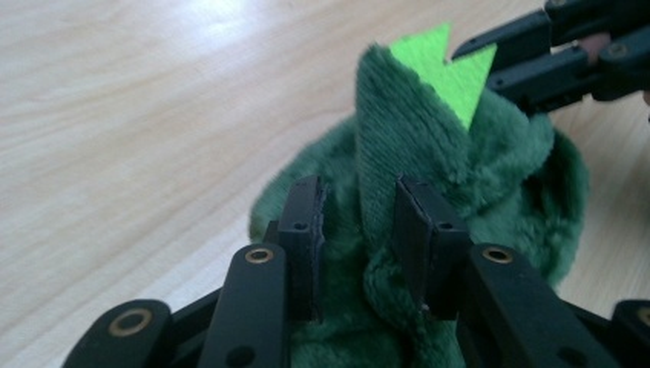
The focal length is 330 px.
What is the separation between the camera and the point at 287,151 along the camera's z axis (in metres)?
0.192

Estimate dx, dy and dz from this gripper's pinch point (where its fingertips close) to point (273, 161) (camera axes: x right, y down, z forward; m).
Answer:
(-0.039, -0.020, 0.074)

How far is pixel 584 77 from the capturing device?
5.45 inches

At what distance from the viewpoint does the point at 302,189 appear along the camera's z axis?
9.1 cm

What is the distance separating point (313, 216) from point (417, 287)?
30 millimetres

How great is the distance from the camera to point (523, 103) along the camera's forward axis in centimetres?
14.8

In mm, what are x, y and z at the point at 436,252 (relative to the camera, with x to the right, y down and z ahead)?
(24, 15, 72)

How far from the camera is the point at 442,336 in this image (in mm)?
88

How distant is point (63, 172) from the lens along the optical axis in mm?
164

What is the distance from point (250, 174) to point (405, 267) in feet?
0.383

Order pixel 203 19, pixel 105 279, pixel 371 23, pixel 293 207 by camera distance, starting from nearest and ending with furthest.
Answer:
pixel 293 207 < pixel 105 279 < pixel 203 19 < pixel 371 23

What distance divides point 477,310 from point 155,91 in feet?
0.657

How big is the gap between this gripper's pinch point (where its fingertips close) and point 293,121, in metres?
0.104

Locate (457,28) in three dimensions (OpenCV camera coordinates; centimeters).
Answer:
(11.0, -12.9, 27.4)

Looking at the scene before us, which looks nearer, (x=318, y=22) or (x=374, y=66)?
(x=374, y=66)

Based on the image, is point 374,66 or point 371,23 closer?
point 374,66

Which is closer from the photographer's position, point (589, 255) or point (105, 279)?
point (105, 279)

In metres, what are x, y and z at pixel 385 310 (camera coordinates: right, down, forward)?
(0.016, 0.034, 0.090)

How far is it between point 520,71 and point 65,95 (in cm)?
23.3

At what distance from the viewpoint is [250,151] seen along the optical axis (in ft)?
0.617

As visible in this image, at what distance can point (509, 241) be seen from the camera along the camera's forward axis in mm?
110

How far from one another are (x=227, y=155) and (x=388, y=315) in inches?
5.07

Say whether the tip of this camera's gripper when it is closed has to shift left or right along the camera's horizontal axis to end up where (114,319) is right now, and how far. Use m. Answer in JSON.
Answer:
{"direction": "left", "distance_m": 0.045}

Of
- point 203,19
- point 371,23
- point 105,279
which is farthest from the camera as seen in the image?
point 371,23

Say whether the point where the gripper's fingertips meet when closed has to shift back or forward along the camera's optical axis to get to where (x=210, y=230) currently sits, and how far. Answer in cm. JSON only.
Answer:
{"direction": "forward", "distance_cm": 5.1}

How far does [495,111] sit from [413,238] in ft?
0.252

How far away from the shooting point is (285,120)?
0.662 feet
